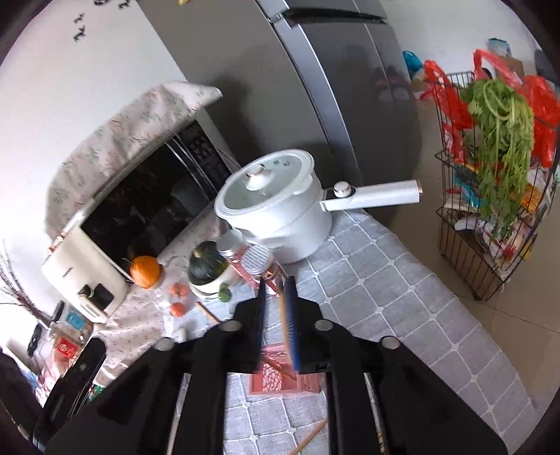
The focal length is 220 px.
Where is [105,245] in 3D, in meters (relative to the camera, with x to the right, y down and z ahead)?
(-0.459, 0.039, 0.444)

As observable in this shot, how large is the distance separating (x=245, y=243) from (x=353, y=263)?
220 mm

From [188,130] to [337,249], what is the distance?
500 mm

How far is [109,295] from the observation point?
51.3 cm

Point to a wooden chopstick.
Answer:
(282, 308)

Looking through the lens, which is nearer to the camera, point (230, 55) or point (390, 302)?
point (390, 302)

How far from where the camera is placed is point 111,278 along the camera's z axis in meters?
0.53

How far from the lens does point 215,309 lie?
19.43 inches

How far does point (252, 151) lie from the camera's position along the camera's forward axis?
817mm

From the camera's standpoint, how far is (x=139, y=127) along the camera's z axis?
0.42 metres

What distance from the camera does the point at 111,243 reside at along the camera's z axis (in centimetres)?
45.5

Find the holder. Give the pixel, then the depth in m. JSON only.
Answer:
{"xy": [277, 380], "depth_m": 0.241}

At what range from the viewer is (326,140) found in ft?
1.75

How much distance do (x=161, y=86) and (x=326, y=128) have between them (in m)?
0.46

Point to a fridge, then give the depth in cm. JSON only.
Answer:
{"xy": [315, 88], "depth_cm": 42.3}

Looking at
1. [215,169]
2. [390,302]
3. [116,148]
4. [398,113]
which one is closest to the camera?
[390,302]

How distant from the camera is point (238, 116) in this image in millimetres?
697

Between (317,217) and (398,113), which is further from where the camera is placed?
(398,113)

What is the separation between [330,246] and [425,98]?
225.7cm

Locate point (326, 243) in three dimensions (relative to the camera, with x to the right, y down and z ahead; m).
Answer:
(0.116, 0.027, 0.488)
